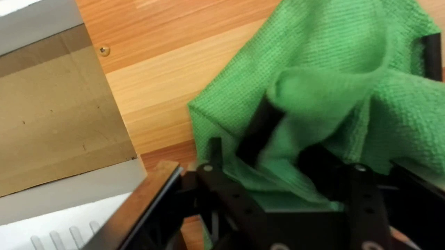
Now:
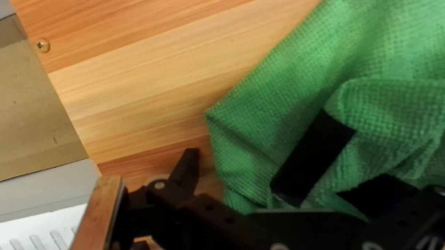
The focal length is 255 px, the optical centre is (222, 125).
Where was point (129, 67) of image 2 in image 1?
[176, 67]
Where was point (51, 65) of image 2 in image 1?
[109, 66]
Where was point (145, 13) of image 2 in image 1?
[193, 23]
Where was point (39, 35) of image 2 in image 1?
[102, 41]
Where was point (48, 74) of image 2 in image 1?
[106, 74]
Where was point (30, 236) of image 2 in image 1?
[70, 228]
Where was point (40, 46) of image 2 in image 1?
[102, 51]
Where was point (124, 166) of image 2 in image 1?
[165, 155]
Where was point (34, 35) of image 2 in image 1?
[98, 41]
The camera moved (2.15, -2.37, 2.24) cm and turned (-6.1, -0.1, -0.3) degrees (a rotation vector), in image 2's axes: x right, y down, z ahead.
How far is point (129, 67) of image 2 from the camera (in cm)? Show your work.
In image 1: (176, 67)
Lens distortion: small
With the camera's turn undone = (176, 67) rotated by (6.1, 0.1, 0.3) degrees = (175, 37)
Disparity in x = 175 - 129 = 46 px
Pixels from centre = 175 - 222 = -47 px
Depth = (focal length * move right - pixels from centre * move ahead) / disparity = (255 * 2.15 - (-47) * 2.24) / 46 = (548.25 - (-105.28)) / 46 = 653.53 / 46 = 14.2 cm
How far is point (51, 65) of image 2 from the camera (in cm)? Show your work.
In image 1: (109, 66)
Lens distortion: small
With the camera's turn undone = (109, 66) rotated by (6.1, 0.1, 0.3) degrees = (106, 36)
Disparity in x = 106 - 51 = 55 px
Pixels from centre = 106 - 222 = -116 px
Depth = (focal length * move right - pixels from centre * move ahead) / disparity = (255 * 2.15 - (-116) * 2.24) / 55 = (548.25 - (-259.84)) / 55 = 808.09 / 55 = 14.7 cm
